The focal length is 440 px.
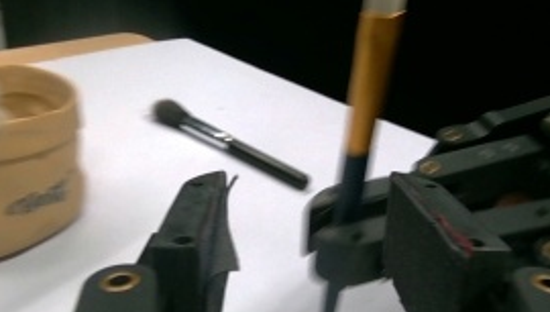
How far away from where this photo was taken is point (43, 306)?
0.669ft

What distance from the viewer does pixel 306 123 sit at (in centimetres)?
43.8

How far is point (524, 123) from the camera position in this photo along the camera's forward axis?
16.9 cm

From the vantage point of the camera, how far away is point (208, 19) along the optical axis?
1156mm

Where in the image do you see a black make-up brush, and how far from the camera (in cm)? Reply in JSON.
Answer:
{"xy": [231, 145], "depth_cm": 35.4}

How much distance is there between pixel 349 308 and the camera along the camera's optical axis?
24.2 cm

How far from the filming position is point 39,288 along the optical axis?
213 mm

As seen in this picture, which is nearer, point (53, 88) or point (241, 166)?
point (53, 88)

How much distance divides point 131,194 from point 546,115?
0.771 ft

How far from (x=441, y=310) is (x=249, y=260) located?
7.62 inches

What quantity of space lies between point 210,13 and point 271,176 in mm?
904

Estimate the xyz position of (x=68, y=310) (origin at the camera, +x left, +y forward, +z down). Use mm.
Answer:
(99, 204, 74)

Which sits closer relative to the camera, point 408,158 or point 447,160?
point 447,160

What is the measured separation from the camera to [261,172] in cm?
34.5

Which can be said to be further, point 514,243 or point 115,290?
point 514,243

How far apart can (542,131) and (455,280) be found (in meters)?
0.118

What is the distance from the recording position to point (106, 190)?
28.9 centimetres

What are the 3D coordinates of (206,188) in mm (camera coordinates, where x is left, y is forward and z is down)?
(15, 97, 7)
